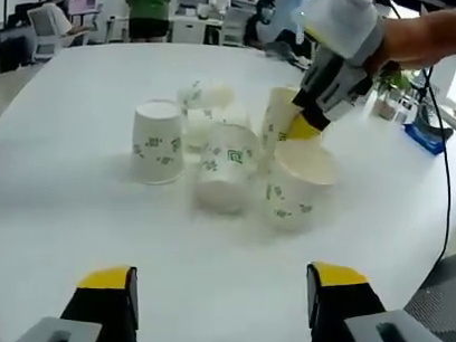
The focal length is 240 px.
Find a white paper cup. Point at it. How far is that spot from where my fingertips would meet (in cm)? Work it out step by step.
Where the fingertips would meet: pixel (216, 251), depth: about 12.4 cm
White paper cup: pixel (159, 161), depth: about 26.5 cm
Forward = object depth - fingertip depth = 26.5 - 12.4 = 14.1 cm
Right of the fingertips: about -6.7 cm
Down from the fingertips: about -4.9 cm
Distance = sqrt(forward^2 + right^2 + down^2) = sqrt(14.1^2 + (-6.7)^2 + (-4.9)^2) = 16.4 cm
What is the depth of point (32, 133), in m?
0.315
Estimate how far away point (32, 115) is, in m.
0.359
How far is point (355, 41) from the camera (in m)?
0.168
